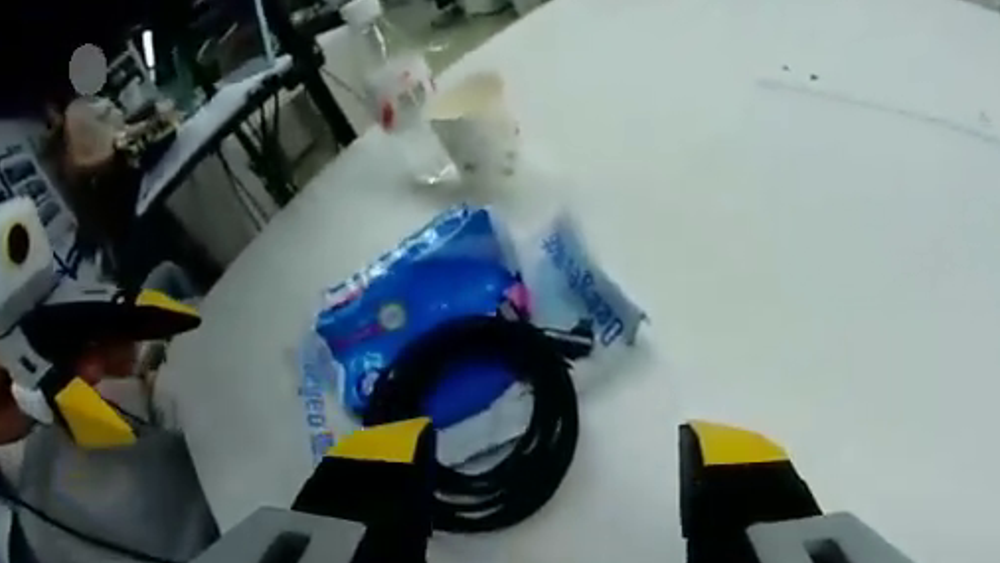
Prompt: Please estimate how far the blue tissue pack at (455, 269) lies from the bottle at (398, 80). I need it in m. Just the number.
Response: 0.166

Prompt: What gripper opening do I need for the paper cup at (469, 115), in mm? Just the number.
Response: 54

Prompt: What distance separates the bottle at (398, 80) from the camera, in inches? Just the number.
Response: 11.9

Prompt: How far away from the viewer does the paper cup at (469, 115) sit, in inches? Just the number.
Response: 10.6

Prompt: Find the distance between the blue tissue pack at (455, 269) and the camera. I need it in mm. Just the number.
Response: 242

